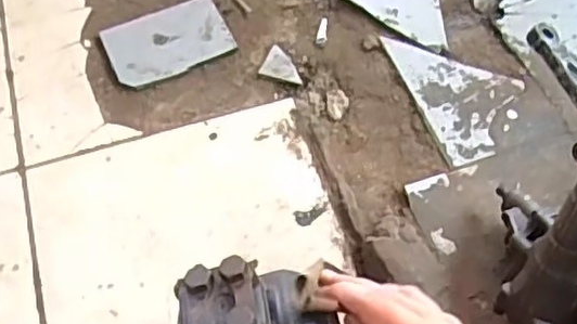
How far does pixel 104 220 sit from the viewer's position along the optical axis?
3.179 ft

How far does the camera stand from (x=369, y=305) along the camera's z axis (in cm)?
47.0

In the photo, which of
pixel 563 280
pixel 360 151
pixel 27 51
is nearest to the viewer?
pixel 563 280

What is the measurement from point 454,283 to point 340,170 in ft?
0.75

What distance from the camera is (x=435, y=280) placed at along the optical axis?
33.91 inches

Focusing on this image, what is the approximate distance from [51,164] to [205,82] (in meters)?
0.25

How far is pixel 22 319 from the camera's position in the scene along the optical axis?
0.90m

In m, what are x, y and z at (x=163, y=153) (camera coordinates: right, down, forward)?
(-0.179, -0.012, 1.027)

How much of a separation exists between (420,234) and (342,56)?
332 mm

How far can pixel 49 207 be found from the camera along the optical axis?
0.98m

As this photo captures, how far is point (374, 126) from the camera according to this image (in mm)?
1024

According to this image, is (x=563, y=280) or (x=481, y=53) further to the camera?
(x=481, y=53)

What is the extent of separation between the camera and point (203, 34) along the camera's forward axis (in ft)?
3.66

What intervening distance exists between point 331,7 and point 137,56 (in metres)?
0.32

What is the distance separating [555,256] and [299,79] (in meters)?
0.49

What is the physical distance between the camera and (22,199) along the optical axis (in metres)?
0.99

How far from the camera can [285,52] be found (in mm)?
1102

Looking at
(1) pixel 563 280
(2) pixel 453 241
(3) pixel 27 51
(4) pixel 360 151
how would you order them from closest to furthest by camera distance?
(1) pixel 563 280 → (2) pixel 453 241 → (4) pixel 360 151 → (3) pixel 27 51

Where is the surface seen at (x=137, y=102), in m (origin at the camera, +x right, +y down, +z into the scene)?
(-0.225, -0.089, 1.077)

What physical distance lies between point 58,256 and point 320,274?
1.769 feet

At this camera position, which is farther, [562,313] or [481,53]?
[481,53]

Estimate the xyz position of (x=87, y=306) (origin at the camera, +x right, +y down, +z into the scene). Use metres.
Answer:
(-0.254, 0.183, 0.909)

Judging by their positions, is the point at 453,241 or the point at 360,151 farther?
the point at 360,151
